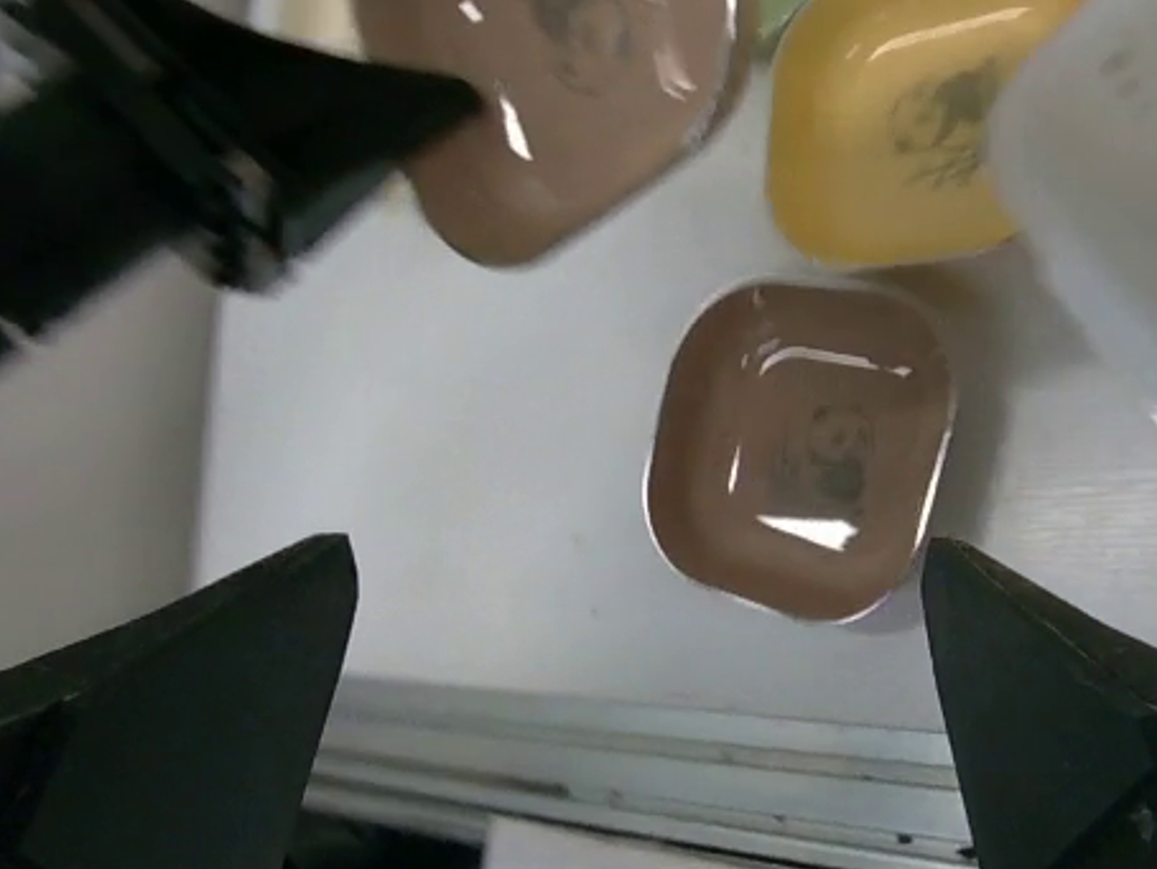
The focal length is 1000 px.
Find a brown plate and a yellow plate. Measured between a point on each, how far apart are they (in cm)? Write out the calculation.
Brown plate: at (811, 396), depth ≈ 46.6 cm
Yellow plate: at (895, 62), depth ≈ 46.1 cm
Gap across the image ≈ 15.9 cm
Depth gap = 46.6 − 46.1 = 0.5 cm
Total distance = √(gap across the image² + depth gap²) = √(15.9² + 0.5²) = 15.9 cm
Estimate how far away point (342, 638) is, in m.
0.15
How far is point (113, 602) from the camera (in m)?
0.77
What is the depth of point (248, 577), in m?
0.12
